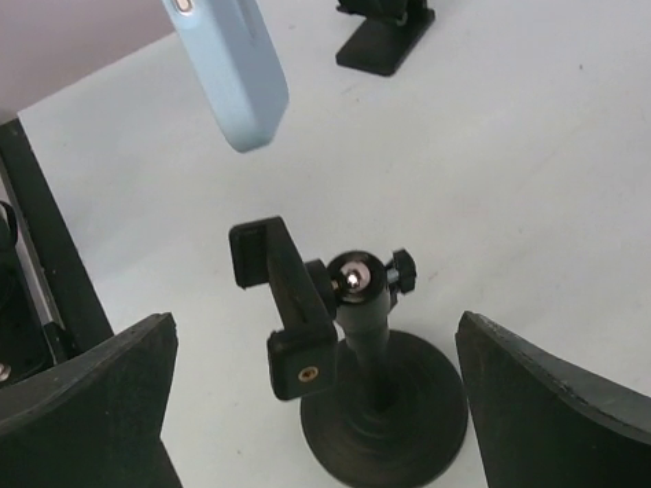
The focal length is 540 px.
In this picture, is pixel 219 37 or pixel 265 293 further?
pixel 265 293

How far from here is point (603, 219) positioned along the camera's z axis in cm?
42.6

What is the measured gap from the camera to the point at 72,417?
0.288 ft

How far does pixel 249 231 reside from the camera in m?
0.23

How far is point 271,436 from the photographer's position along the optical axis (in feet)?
1.20

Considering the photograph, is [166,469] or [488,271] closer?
[166,469]

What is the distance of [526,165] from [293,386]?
1.155 feet

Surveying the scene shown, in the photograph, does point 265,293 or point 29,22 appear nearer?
point 265,293

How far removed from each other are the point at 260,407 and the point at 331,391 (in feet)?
0.18

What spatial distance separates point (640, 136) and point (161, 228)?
1.415ft

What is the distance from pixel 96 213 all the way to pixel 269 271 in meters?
0.35

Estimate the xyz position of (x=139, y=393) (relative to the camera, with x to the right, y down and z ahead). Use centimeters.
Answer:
(-4.2, 3.4, 11.8)

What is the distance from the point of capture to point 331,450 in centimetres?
34.5

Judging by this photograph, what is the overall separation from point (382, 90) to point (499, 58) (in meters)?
0.12

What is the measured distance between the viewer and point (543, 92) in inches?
20.37

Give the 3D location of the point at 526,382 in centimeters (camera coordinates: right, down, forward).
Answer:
(3.8, 2.6, 10.0)

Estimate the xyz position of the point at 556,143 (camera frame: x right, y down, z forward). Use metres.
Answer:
(0.204, -0.088, 0.478)

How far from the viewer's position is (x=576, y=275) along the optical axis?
0.40m

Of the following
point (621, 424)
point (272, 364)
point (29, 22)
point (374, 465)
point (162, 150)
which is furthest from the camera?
point (29, 22)

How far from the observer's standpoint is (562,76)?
20.75 inches

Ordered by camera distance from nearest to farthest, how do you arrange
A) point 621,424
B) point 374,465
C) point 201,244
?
1. point 621,424
2. point 374,465
3. point 201,244

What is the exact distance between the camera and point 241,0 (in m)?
0.16

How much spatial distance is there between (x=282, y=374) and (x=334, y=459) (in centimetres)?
18.0
